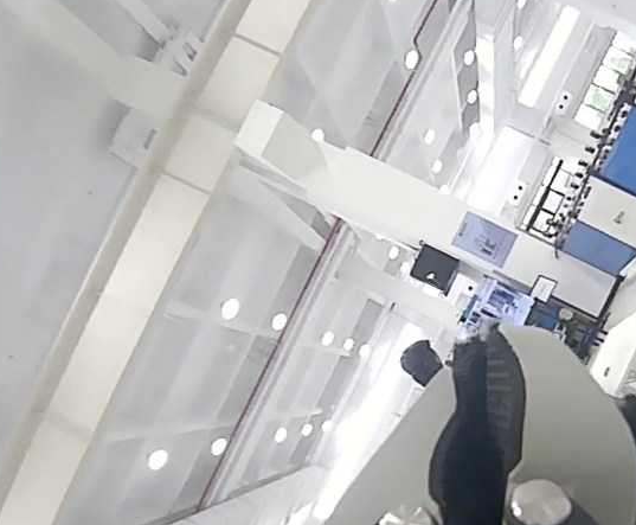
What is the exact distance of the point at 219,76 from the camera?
15.771 feet

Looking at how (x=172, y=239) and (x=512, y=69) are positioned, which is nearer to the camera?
(x=172, y=239)

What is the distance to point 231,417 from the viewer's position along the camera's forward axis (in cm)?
705.0

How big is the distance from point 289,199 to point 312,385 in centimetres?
244.8

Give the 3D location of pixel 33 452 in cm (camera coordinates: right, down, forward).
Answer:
(-209.7, 142.1, 460.9)

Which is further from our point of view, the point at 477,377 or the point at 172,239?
the point at 172,239

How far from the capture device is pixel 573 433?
0.288 feet

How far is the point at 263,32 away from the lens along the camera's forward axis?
4792 mm

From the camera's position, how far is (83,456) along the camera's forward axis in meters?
4.523

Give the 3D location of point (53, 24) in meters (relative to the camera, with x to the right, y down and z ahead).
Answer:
(-1.533, -1.387, 4.135)

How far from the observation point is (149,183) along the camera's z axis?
473.3cm

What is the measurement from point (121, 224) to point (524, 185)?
425.6 cm

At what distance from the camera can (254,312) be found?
662.8 centimetres

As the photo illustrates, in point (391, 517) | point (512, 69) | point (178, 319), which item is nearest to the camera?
point (391, 517)

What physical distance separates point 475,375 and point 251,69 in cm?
487.6

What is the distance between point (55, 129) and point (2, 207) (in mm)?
605

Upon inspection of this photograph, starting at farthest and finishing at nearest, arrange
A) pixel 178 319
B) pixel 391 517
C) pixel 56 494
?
pixel 178 319 > pixel 56 494 > pixel 391 517

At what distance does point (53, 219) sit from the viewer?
461.4cm

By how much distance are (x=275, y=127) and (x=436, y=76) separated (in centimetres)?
326.2

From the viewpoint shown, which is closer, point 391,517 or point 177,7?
point 391,517

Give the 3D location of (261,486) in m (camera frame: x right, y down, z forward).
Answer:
(-0.760, 2.845, 7.263)

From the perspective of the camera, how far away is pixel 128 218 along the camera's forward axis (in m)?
4.689

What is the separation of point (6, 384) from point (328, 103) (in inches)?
143.78
